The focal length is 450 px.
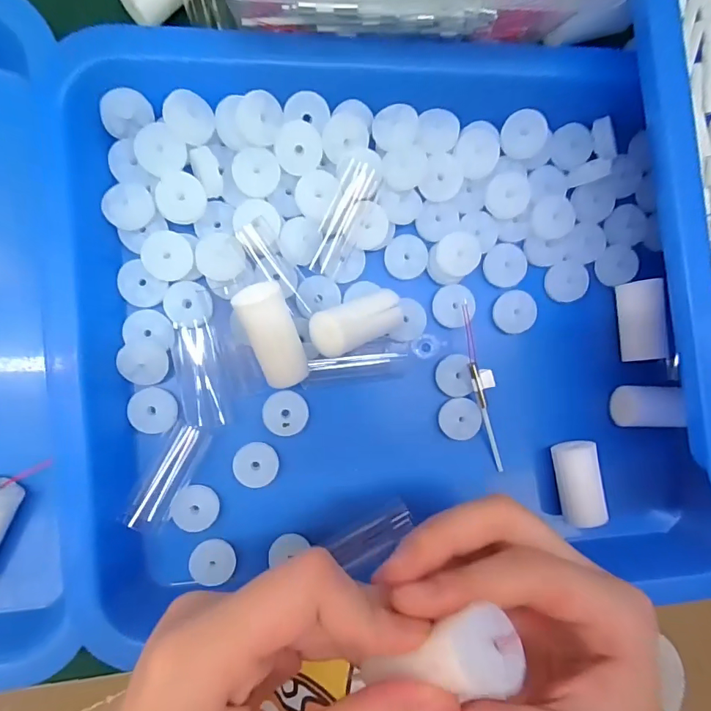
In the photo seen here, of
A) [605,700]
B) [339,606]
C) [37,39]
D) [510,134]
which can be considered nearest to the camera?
[339,606]

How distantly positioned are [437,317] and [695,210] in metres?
0.110

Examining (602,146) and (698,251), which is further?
(602,146)

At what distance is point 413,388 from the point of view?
231mm

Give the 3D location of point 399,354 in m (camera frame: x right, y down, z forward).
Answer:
(0.022, 0.000, 0.230)

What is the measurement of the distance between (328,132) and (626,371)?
191mm

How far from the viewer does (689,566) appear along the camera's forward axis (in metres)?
0.243

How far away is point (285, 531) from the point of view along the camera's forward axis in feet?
0.707

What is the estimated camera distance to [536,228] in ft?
0.766

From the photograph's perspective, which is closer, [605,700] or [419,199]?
[605,700]

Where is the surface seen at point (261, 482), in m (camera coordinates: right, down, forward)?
(-0.045, 0.061, 0.210)

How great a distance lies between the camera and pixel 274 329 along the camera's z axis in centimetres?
17.8

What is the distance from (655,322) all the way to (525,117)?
0.117 m

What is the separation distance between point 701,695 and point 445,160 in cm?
178.4

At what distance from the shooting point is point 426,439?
0.228 m

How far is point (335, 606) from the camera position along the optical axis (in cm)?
11.7

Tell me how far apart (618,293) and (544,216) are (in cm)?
5.9

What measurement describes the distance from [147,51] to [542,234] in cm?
19.5

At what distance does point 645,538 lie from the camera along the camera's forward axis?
10.14 inches

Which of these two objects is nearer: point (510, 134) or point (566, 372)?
point (510, 134)

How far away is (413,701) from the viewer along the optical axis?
0.118 metres

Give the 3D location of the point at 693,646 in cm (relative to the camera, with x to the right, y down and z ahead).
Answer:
(99.0, 85.5, 130.7)

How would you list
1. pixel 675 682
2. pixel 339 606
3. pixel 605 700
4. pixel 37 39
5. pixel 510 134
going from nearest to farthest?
pixel 339 606 < pixel 605 700 < pixel 37 39 < pixel 510 134 < pixel 675 682
